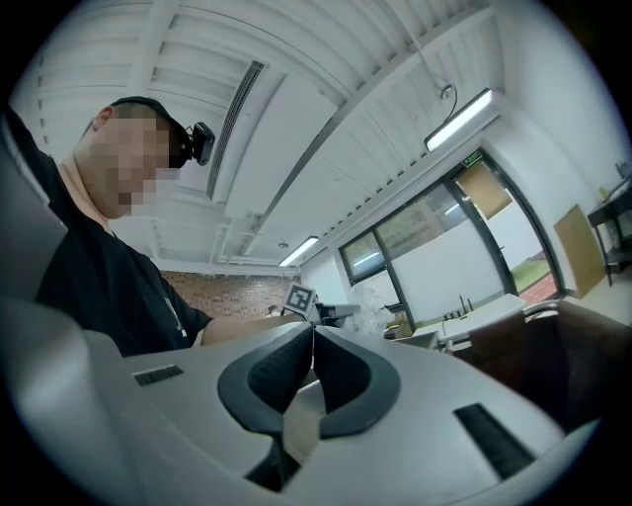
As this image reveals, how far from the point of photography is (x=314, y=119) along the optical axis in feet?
3.167

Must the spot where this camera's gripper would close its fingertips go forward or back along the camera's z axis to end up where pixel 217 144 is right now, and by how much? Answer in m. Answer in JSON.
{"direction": "forward", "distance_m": 0.844}

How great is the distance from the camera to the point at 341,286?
2.922 meters

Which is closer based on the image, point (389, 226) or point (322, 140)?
point (322, 140)

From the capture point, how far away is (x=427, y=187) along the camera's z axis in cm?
206.5

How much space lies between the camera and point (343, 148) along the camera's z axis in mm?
1526

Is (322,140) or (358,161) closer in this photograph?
(322,140)

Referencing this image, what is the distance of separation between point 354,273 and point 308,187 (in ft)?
6.327

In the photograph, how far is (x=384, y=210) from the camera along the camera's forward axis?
2.512 meters

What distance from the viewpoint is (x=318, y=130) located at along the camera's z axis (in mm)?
1067

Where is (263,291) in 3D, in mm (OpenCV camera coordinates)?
(-1278, 944, 3368)

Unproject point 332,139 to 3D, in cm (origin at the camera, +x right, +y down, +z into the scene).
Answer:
(15.5, -112.9, 130.2)

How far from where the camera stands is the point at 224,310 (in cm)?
271.3

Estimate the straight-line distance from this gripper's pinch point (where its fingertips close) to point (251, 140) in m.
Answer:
1.391

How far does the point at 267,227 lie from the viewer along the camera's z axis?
2.400 meters

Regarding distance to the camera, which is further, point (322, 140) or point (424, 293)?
point (424, 293)

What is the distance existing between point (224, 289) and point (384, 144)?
384.8 cm

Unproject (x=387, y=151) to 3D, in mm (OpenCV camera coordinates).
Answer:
(930, -1313, 1645)

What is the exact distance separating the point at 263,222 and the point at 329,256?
160.9 cm

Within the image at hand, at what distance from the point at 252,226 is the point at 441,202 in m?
3.126

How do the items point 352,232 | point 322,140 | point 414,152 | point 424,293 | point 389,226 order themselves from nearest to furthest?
point 322,140
point 414,152
point 424,293
point 389,226
point 352,232

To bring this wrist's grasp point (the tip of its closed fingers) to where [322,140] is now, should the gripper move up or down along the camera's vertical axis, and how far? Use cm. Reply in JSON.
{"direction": "up", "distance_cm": 117.5}

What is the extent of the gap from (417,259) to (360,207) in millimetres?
1332

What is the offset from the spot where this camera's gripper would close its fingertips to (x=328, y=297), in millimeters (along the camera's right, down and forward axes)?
(253, 958, 3036)

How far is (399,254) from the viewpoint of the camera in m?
2.421

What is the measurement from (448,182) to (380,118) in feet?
5.097

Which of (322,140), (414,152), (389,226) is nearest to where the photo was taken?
(322,140)
